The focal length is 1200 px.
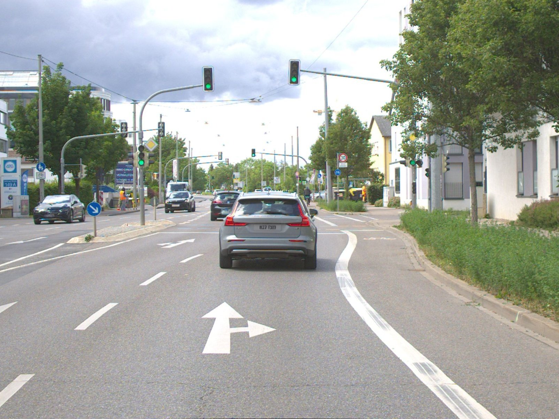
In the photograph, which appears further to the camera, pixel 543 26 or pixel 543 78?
pixel 543 78

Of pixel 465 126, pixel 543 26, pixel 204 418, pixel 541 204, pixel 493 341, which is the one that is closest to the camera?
pixel 204 418

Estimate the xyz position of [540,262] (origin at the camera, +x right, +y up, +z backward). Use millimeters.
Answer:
(3204, -649, -14745)

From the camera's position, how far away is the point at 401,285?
19407 millimetres

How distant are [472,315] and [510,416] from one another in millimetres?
6666

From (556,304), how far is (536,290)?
1.80 feet

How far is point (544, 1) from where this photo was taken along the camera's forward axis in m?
16.8

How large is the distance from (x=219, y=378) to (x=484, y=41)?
990 cm

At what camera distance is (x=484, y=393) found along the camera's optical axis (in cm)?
914

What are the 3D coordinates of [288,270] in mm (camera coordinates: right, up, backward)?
(166, -1139, -22719)

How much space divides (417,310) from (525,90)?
458cm

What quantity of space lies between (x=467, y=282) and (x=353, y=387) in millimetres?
9343

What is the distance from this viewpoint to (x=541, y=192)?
163 ft

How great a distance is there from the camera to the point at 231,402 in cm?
866

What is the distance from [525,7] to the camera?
17.4m

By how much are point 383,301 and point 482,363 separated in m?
5.81

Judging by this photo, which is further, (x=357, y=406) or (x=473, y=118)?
(x=473, y=118)

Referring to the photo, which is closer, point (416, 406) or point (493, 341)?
point (416, 406)

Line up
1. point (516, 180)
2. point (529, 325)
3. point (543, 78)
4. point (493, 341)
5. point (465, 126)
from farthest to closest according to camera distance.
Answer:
1. point (516, 180)
2. point (465, 126)
3. point (543, 78)
4. point (529, 325)
5. point (493, 341)

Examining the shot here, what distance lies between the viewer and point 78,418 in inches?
316

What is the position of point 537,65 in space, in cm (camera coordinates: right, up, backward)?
(376, 209, -1749)

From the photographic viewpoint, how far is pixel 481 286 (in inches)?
694

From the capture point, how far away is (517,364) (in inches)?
422
